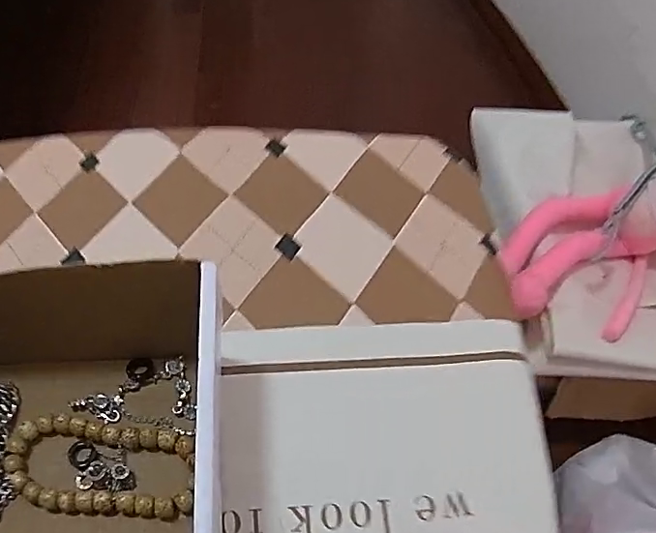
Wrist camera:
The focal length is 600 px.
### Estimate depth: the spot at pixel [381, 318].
31 centimetres.

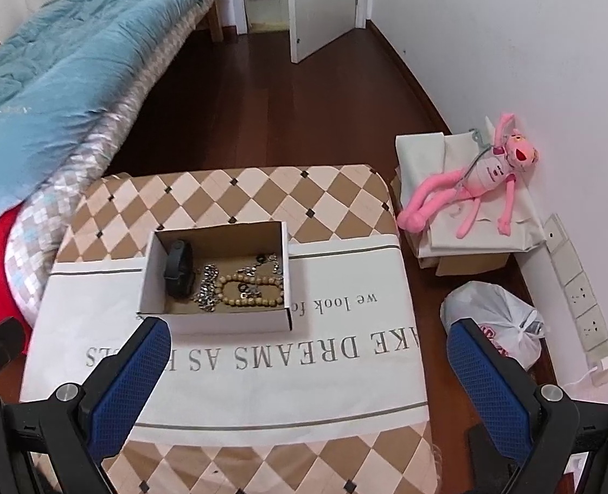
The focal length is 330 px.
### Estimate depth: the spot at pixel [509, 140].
72 centimetres.

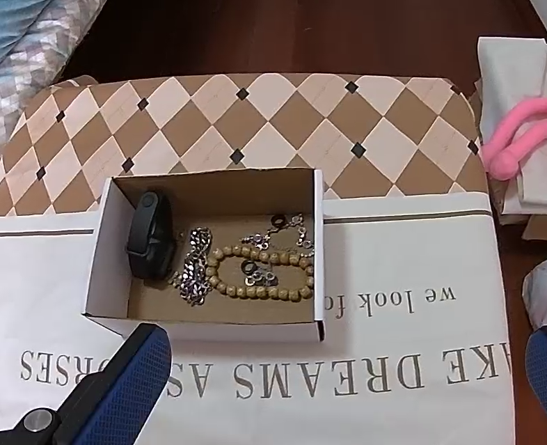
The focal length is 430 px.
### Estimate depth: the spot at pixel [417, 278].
35 centimetres.

